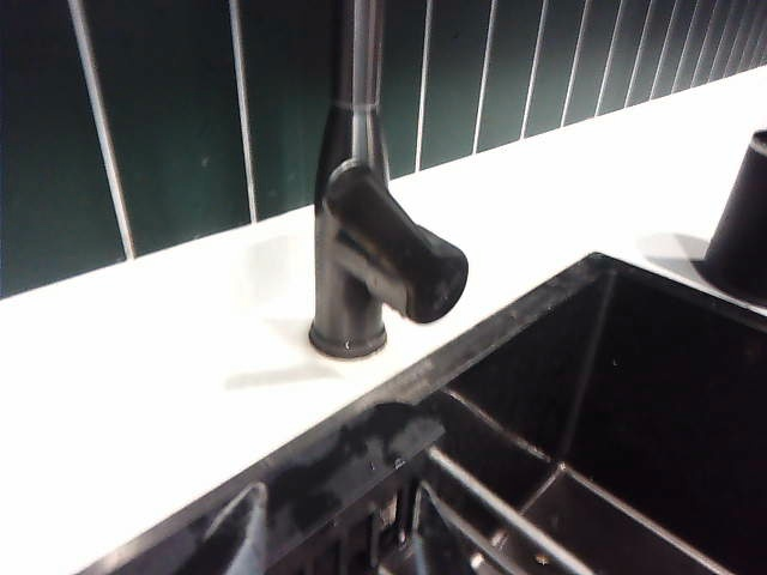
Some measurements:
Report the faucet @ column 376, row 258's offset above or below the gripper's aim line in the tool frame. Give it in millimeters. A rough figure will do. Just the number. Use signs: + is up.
-33
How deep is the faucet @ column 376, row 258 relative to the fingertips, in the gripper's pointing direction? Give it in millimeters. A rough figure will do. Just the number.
168
